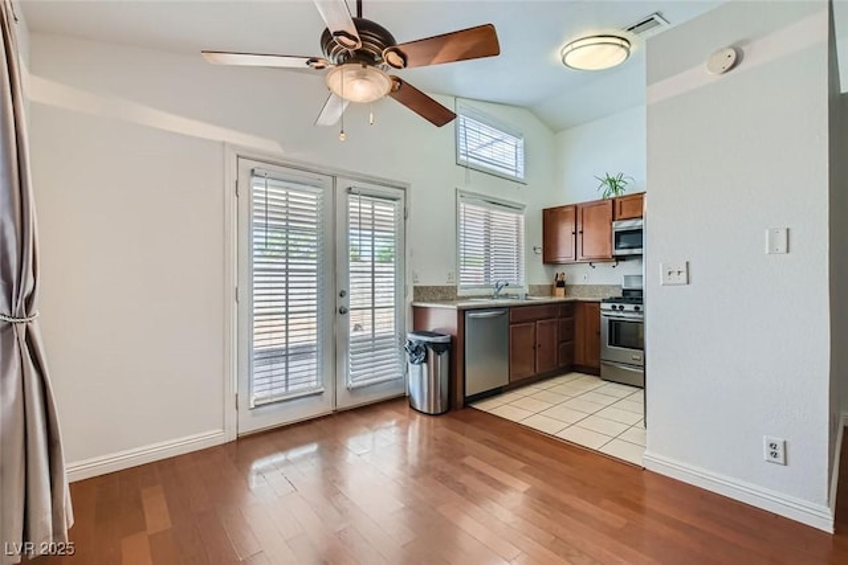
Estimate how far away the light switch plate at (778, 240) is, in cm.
194.1
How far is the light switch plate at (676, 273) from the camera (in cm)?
230.1
